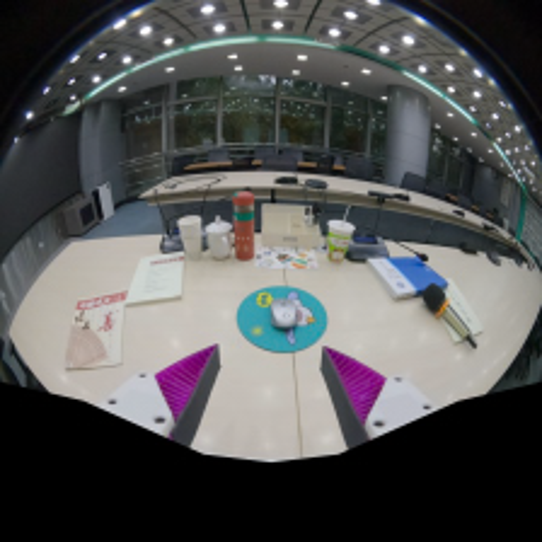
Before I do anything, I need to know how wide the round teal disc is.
21.3 centimetres
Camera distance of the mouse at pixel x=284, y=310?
47.9 centimetres
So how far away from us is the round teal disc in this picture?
51.4 centimetres
